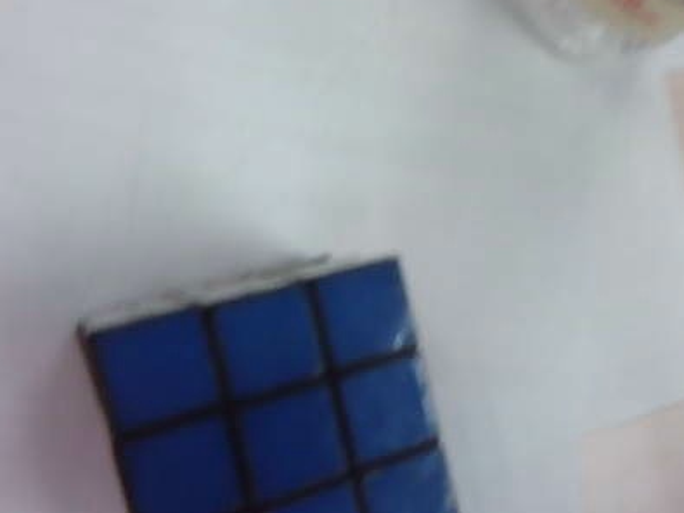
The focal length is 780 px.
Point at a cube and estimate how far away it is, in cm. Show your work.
Position in the image: (269, 406)
Edge pixels: (124, 485), (430, 403)
Size in pixels = √((430 - 124)² + (485 - 403)²) = 317 px
Physical size ≈ 5.5 cm
Distance = focal length × physical size / size in pixels = 780 × 5.5 / 317 = 13.5 cm
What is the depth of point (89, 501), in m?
0.179
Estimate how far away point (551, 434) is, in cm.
22.9
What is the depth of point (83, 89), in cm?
18.1
